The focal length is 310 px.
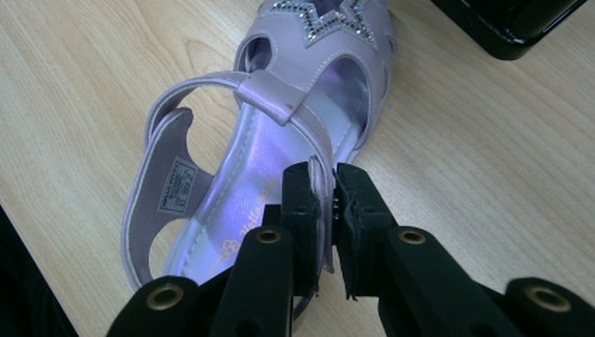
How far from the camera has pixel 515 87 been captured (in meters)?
0.155

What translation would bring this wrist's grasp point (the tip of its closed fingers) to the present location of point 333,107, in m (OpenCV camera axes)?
(0.008, -0.035, 0.032)

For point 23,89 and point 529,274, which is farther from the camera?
point 23,89

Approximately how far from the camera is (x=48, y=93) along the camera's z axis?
171 mm

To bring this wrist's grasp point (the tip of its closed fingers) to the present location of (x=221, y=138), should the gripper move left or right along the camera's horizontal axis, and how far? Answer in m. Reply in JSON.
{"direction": "left", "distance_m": 0.049}

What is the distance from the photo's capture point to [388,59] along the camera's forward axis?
0.422 feet

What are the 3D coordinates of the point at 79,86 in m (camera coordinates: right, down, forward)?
(-0.123, -0.046, 0.171)

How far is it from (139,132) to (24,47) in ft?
0.304

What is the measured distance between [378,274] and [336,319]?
0.251ft

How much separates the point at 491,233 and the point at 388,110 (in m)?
0.077

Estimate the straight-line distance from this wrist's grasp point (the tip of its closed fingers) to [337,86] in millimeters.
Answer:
59

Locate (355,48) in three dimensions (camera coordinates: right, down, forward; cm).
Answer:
(1.9, -3.8, 9.6)

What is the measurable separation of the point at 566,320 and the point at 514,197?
113mm

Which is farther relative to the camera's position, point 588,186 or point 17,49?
point 17,49

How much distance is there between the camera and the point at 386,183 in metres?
0.150

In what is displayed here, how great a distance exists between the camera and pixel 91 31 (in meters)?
0.177

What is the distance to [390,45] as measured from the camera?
15.0 cm

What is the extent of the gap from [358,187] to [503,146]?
0.105 metres

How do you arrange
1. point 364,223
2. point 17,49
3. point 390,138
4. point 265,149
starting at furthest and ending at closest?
point 17,49, point 390,138, point 265,149, point 364,223

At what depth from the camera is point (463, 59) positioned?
159 mm

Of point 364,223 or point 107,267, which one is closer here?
point 364,223

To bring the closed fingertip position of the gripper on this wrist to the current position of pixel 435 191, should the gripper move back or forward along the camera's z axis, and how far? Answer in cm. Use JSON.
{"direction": "forward", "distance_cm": 3.5}

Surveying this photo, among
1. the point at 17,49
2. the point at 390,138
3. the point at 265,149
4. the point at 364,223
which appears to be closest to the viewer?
the point at 364,223

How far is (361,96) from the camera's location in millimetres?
140

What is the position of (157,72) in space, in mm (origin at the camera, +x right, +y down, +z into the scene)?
(-78, -54, 170)

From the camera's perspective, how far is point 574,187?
0.144 meters

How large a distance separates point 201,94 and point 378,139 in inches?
3.81
